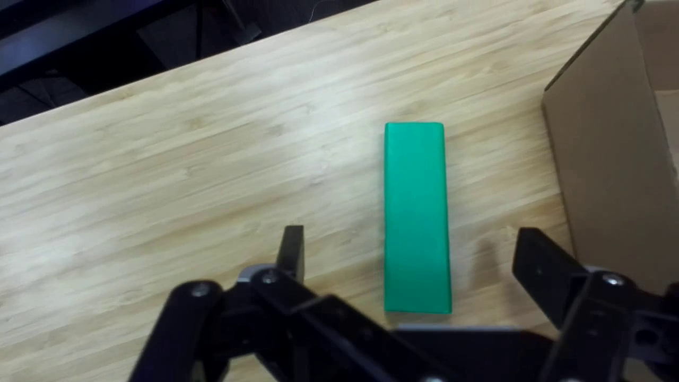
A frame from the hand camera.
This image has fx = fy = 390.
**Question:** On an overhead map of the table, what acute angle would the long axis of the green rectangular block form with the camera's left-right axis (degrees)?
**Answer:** Approx. 88 degrees

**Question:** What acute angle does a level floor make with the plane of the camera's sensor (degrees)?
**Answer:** Approx. 14 degrees

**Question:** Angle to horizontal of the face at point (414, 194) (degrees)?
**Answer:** Approx. 2 degrees

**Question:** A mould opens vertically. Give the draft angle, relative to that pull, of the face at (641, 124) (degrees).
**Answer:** Approx. 3 degrees

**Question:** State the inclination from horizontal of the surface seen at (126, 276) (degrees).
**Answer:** Approx. 0 degrees

